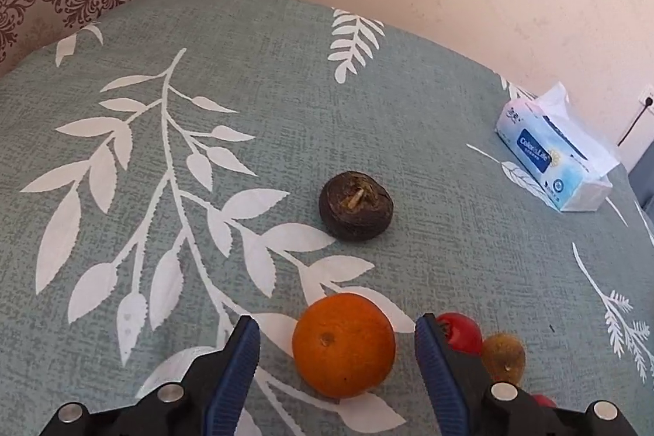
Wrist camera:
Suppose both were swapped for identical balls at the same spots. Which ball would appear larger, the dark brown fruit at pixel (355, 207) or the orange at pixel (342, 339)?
the orange

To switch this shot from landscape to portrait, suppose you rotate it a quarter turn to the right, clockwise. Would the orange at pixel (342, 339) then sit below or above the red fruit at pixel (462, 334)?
above

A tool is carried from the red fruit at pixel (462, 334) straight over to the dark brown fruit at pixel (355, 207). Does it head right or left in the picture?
left

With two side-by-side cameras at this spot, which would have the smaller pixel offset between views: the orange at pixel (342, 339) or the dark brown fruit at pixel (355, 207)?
the dark brown fruit

